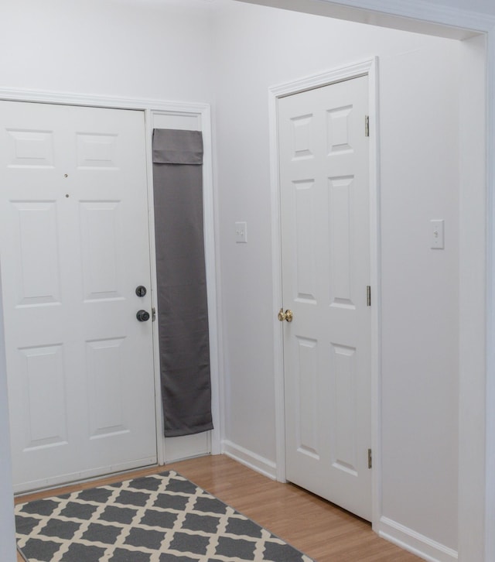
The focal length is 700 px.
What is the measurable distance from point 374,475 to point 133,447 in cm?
151

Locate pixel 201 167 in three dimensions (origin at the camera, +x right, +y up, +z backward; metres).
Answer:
(-0.27, 0.66, -4.08)

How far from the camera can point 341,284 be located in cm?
326

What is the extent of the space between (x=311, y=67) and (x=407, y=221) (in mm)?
971

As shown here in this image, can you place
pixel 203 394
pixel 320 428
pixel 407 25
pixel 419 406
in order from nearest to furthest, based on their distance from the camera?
1. pixel 407 25
2. pixel 419 406
3. pixel 320 428
4. pixel 203 394

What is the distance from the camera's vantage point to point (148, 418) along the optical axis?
4.02 m

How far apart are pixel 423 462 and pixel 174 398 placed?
5.44 ft

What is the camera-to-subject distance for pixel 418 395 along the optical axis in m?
2.86

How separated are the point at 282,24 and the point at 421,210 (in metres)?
1.34

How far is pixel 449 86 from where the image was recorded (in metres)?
2.62

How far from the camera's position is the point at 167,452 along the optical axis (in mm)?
4102

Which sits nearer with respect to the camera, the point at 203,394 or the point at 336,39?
the point at 336,39

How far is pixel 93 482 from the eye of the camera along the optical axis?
3838 millimetres

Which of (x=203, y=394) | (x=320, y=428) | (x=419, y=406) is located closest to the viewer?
(x=419, y=406)

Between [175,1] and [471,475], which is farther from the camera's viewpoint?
[175,1]

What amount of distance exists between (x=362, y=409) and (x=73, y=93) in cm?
219

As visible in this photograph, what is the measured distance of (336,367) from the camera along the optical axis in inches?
131

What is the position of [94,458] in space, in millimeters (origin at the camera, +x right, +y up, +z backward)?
(-845, -982, -3877)

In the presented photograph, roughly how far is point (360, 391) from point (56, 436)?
1.67 metres

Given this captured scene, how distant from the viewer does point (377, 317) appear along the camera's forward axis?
3.03 meters

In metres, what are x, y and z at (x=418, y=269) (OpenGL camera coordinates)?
(0.68, 0.05, -2.81)

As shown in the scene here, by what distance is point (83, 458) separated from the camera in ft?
12.6

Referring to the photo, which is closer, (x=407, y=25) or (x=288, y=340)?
(x=407, y=25)
